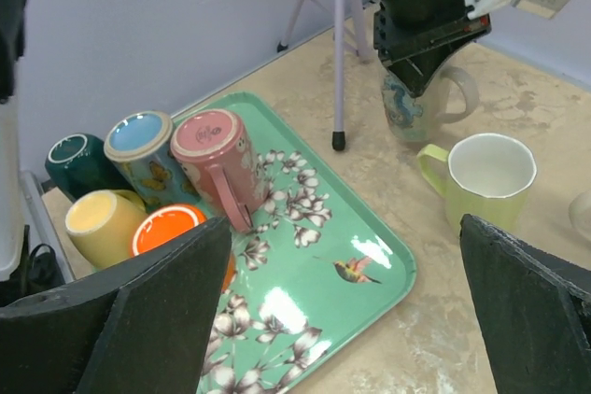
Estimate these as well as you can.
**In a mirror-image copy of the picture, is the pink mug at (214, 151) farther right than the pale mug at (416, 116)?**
yes

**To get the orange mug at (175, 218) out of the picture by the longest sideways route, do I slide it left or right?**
right

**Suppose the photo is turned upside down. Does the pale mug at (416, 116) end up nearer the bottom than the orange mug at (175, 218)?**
yes

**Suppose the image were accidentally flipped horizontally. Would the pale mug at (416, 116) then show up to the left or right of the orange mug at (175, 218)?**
left

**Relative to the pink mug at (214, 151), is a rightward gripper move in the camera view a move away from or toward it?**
away from

